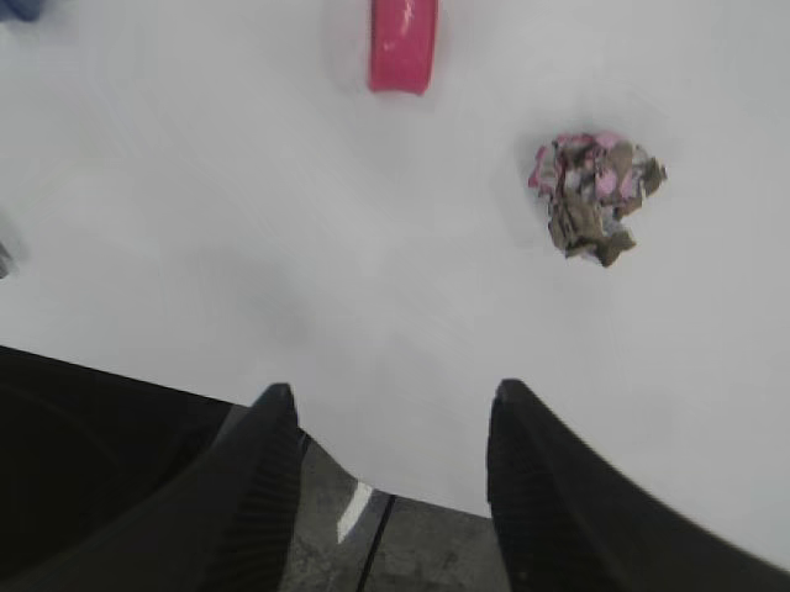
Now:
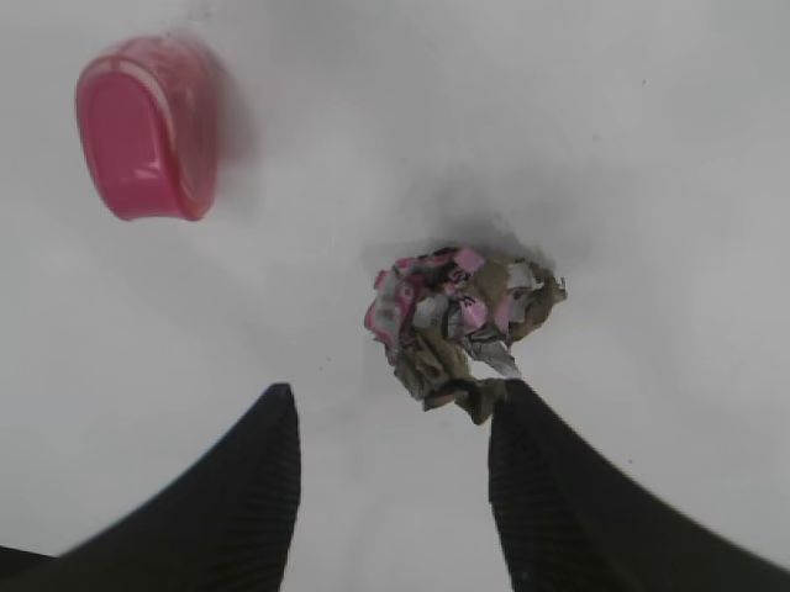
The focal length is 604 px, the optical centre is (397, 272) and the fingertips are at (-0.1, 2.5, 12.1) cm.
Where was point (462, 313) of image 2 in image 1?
[596, 184]
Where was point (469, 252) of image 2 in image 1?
[607, 134]
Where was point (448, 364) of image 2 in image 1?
[584, 222]
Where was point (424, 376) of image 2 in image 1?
[566, 232]
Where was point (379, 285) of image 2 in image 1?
[540, 156]
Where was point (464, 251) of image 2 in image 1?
[602, 134]
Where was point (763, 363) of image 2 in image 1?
out of view
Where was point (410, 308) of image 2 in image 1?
[562, 176]
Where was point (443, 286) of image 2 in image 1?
[584, 162]
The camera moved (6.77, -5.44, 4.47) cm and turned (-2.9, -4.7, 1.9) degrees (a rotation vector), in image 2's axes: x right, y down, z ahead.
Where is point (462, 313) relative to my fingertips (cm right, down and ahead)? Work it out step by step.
In image 1: (596, 184)
Lens distortion: small
Corrected for the turn = (596, 184) rotated by (2.9, 4.7, -1.9) degrees = (651, 142)
Shift in x = 651 - 462 = 189 px
Pixels from centre = 651 - 397 = 254 px
Depth = (focal length × move right - pixels from centre × move ahead) / shift = (604 × 6.77 - 254 × 4.47) / 189 = (4089.08 - 1135.38) / 189 = 2953.7 / 189 = 15.6 cm
Right of the camera = (x - centre x) × depth / focal length = (462 - 397) × 15.6 / 604 = 1.7 cm
Down from the camera = (y - centre y) × depth / focal length = (313 - 272) × 15.6 / 604 = 1.1 cm
From the fingertips = (right, down, depth) - fingertips = (1.7, 1.1, 15.6) - (-0.1, 2.5, 12.1) = (1.8, -1.4, 3.5) cm
Is that point where the fingertips would close? no
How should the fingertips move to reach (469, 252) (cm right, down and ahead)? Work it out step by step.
In image 1: (607, 134)
Lens distortion: small
Corrected for the turn = (607, 134) rotated by (2.9, 4.7, -1.9) degrees = (662, 88)
Shift in x = 662 - 469 = 193 px
Pixels from centre = 662 - 397 = 265 px
Depth = (focal length × move right - pixels from centre × move ahead) / shift = (604 × 6.77 - 265 × 4.47) / 193 = (4089.08 - 1184.55) / 193 = 2904.53 / 193 = 15.0 cm
Right of the camera = (x - centre x) × depth / focal length = (469 - 397) × 15.0 / 604 = 1.8 cm
Down from the camera = (y - centre y) × depth / focal length = (252 - 272) × 15.0 / 604 = -0.5 cm
From the fingertips = (right, down, depth) - fingertips = (1.8, -0.5, 15.0) - (-0.1, 2.5, 12.1) = (1.9, -3.0, 2.9) cm
Is that point where the fingertips would close? no
